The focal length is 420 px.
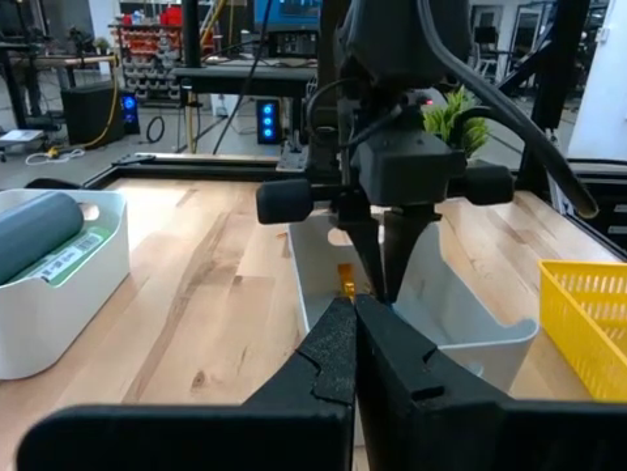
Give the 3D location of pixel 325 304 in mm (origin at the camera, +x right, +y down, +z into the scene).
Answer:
(12, 66, 405)

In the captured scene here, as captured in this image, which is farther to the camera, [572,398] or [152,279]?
[152,279]

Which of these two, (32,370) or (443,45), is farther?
(32,370)

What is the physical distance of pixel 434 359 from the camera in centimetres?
7.0

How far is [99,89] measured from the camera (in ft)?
10.83

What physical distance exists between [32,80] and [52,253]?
3950mm

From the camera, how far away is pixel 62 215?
1.309 feet

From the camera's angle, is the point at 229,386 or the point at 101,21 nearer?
the point at 229,386

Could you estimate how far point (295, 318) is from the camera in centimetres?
39.0

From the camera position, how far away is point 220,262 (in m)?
0.48

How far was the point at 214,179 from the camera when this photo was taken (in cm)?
73.3

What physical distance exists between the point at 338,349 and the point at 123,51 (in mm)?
4179

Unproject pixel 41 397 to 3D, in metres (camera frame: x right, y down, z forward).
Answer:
(-0.195, 0.115, 0.297)

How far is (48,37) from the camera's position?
10.760ft

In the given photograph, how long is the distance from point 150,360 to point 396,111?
263 mm

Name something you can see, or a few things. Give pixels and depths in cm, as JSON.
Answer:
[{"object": "dark tube", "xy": [7, 242], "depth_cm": 34.0}]

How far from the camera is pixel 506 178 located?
300 mm

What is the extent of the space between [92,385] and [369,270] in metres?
0.22
